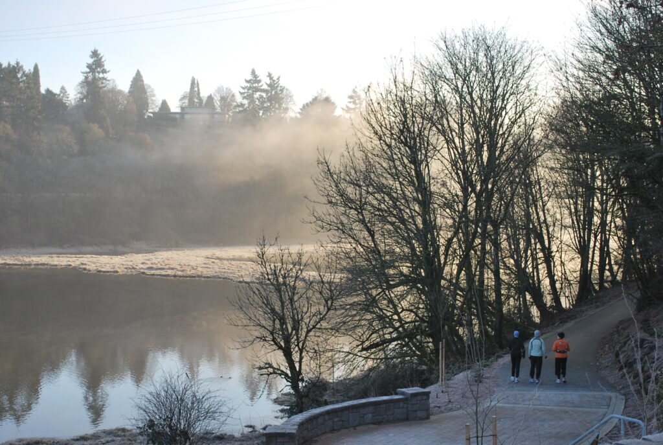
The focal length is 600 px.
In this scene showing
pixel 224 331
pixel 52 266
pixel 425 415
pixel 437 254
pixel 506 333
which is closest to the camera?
pixel 425 415

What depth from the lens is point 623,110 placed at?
17.8m

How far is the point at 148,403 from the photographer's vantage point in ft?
46.6

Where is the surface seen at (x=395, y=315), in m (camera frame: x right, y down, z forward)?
(2.43, 3.51, 22.52)

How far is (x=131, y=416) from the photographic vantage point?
18828 mm

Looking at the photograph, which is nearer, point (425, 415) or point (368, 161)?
point (425, 415)

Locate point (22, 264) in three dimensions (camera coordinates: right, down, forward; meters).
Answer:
(-32.49, 4.43, 62.94)

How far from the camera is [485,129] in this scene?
69.5ft

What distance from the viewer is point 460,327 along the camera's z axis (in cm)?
2230

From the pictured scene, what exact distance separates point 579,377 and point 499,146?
956cm

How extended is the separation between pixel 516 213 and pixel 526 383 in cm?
1235

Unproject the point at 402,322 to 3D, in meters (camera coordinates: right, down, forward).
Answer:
(2.42, 3.41, 20.44)

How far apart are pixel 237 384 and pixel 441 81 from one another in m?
13.8

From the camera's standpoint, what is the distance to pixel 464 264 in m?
20.8

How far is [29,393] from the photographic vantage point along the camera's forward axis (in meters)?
21.1

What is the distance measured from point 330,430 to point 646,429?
6206 millimetres

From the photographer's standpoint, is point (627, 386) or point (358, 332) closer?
point (627, 386)

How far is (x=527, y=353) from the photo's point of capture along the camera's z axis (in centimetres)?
2128

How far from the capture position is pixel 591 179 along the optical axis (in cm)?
2256

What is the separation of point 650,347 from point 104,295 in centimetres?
3793

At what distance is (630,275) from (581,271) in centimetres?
267

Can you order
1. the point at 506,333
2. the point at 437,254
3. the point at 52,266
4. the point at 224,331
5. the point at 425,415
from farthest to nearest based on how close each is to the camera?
the point at 52,266 → the point at 224,331 → the point at 506,333 → the point at 437,254 → the point at 425,415
